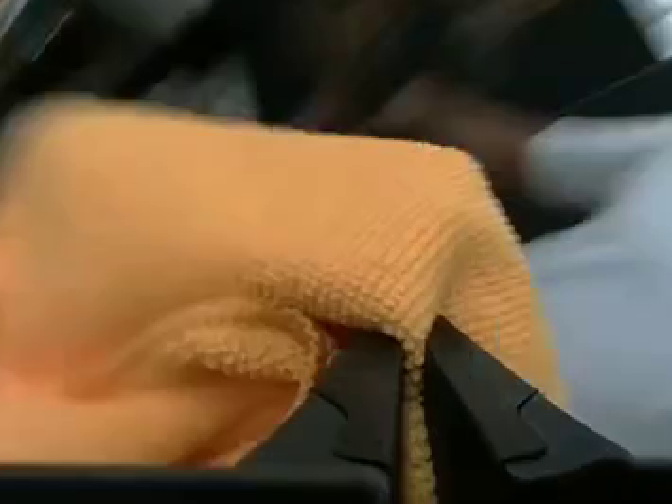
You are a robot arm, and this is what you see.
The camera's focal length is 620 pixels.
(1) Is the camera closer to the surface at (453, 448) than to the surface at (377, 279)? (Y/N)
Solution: Y
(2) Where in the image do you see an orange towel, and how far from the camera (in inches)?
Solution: (345, 321), 3.9 in
